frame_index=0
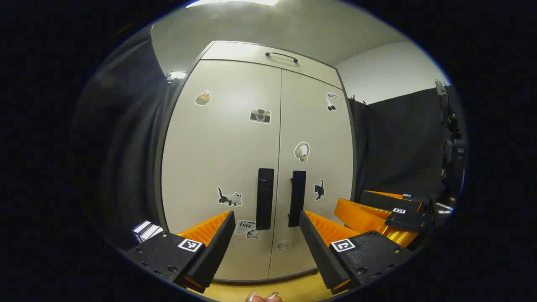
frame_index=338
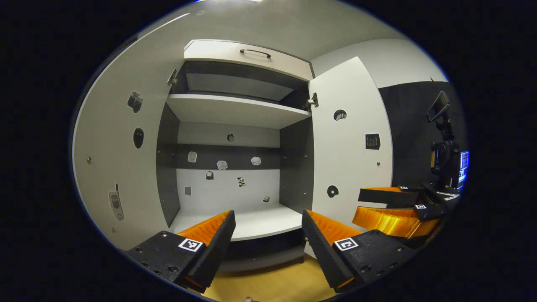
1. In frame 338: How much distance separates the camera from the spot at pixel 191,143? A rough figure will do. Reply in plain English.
In camera coordinates, the spot at pixel 191,143 has a depth of 18 cm.
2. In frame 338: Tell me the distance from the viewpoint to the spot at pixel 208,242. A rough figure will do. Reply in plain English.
The scene depth at the spot at pixel 208,242 is 6 cm.
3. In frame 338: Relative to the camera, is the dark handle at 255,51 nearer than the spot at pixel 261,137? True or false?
True.
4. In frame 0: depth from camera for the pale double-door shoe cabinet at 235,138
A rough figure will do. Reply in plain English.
The distance from the camera to the pale double-door shoe cabinet at 235,138 is 27 cm.
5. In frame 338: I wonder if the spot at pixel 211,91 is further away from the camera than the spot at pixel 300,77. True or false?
True.
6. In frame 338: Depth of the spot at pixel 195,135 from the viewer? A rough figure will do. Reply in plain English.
The depth of the spot at pixel 195,135 is 18 cm.
